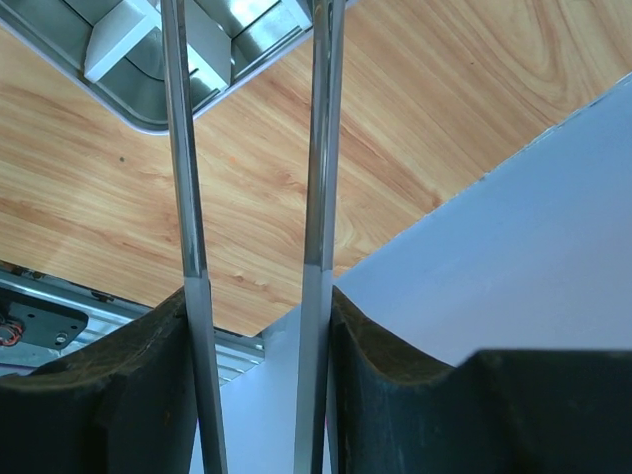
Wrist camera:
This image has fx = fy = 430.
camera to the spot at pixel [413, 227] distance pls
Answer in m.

It's about 0.406 m away.

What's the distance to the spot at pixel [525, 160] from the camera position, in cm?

The spot at pixel [525, 160] sits about 37.8 cm away.

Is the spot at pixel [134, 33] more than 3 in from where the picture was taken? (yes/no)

Yes

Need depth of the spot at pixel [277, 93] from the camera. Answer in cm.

The spot at pixel [277, 93] sits about 25.9 cm away.

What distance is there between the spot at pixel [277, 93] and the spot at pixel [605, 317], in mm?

Straight line: 261 mm.

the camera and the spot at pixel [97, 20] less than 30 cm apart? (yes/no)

Yes

